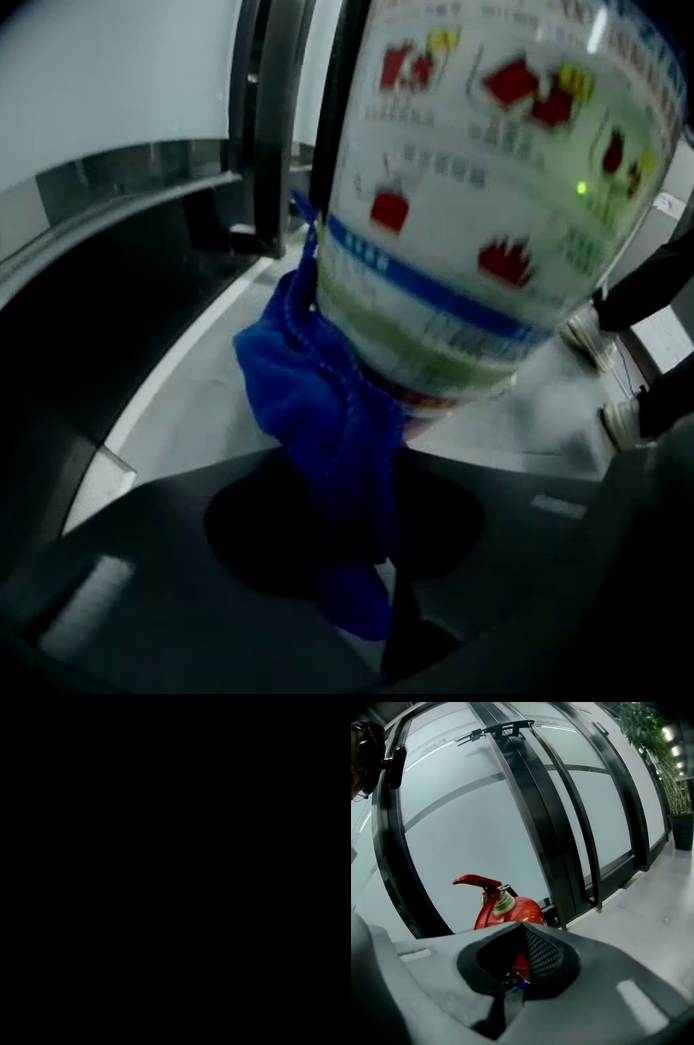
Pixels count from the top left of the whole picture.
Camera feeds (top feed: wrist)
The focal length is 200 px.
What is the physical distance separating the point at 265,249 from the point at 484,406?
15.11 inches

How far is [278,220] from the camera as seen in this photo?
0.820ft

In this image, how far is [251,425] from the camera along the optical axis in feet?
0.613

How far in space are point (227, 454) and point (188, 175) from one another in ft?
1.034

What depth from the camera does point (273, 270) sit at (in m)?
0.347

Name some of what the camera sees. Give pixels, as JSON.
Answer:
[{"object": "printed label", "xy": [485, 178]}, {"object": "cloth", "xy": [327, 405]}]

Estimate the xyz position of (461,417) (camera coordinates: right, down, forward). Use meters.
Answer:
(0.136, 0.085, 0.220)

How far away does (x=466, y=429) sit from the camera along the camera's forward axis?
213 mm

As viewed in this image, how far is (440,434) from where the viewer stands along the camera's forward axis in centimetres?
20.4

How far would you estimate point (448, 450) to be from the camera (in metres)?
0.194

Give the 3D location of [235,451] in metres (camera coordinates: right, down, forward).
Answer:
(-0.107, 0.102, 0.169)

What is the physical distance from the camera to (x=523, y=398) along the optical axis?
0.851 ft

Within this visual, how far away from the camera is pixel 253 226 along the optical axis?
25.4 centimetres
